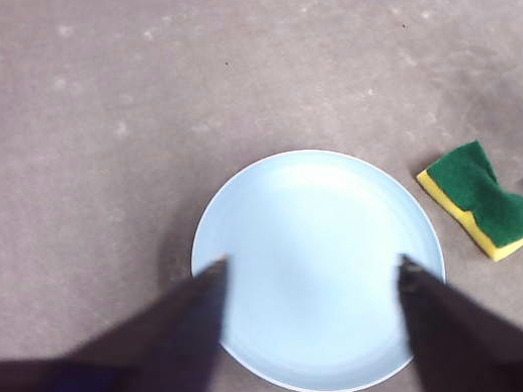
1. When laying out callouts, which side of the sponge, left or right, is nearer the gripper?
Left
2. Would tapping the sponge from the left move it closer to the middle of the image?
No
